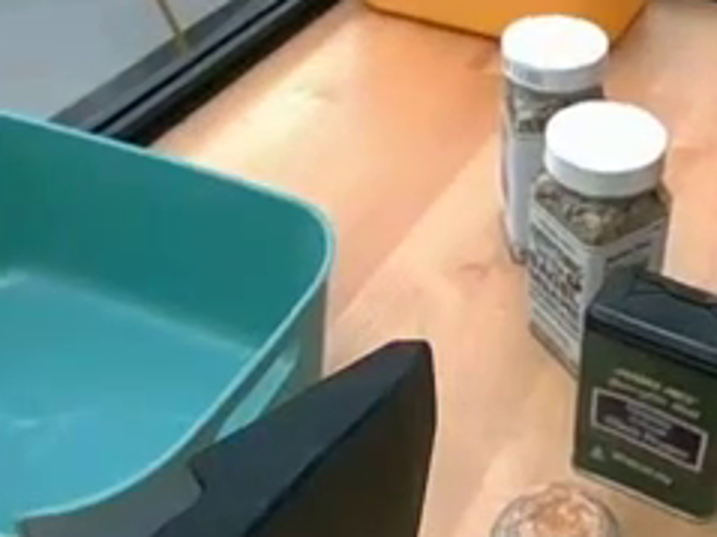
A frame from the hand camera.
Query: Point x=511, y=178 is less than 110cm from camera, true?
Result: yes
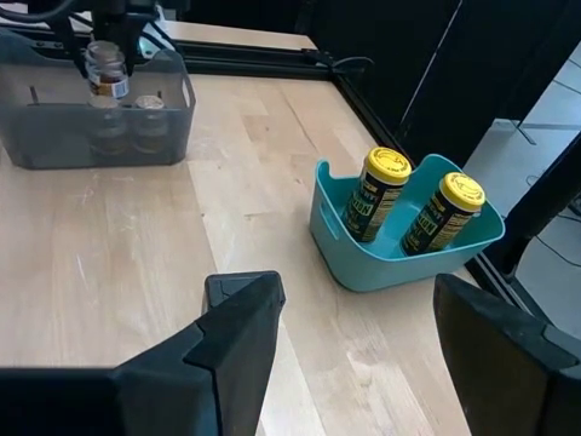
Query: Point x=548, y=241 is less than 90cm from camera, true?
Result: no
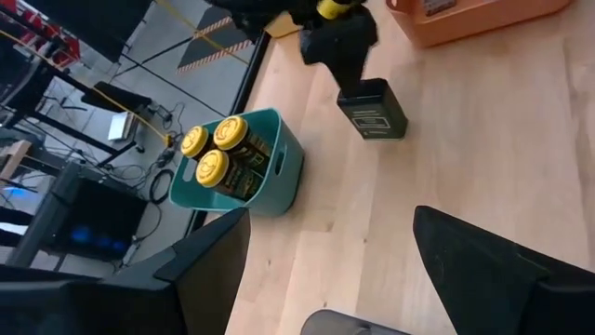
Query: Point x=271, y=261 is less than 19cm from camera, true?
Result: no
